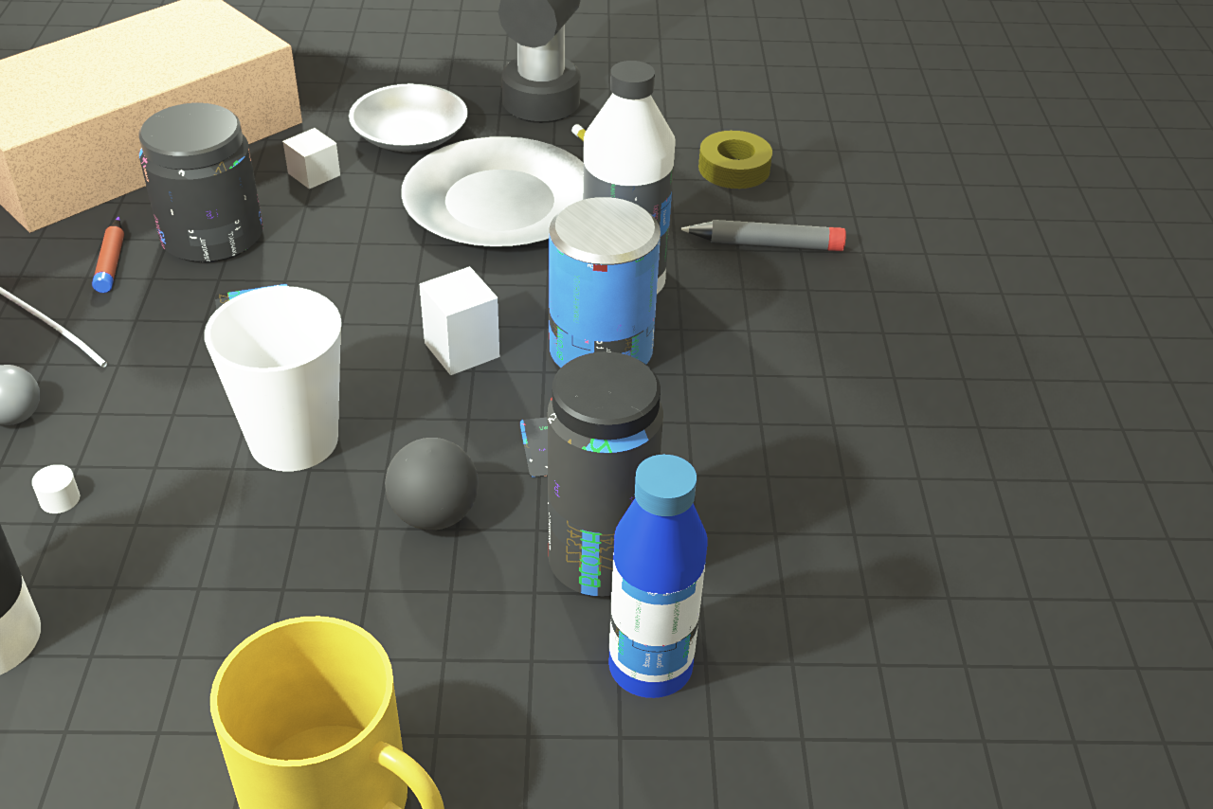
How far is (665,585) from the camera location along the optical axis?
675mm

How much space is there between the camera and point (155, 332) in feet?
3.149

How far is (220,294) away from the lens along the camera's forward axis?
0.993 meters

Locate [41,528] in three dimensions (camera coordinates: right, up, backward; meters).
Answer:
(-0.348, -0.076, -0.821)

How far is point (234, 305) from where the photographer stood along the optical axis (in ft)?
2.741

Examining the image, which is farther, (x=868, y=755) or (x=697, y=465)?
(x=697, y=465)

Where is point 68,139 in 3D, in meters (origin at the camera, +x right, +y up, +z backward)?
(-0.414, 0.204, -1.025)

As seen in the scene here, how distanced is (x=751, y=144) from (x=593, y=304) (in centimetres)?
32.2

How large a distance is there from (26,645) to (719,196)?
24.89 inches

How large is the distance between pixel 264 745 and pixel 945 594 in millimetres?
401

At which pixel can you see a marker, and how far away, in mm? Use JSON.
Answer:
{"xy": [108, 258], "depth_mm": 1000}

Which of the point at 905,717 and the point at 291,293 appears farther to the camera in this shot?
the point at 291,293

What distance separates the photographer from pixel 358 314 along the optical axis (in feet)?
3.216

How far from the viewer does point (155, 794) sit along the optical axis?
2.262ft

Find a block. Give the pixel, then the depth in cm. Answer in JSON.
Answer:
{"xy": [460, 320], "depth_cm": 90.7}

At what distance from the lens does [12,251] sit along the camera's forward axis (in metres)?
1.025

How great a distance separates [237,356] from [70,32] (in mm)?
610

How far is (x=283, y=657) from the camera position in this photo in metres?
0.670

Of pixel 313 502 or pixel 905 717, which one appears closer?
pixel 905 717
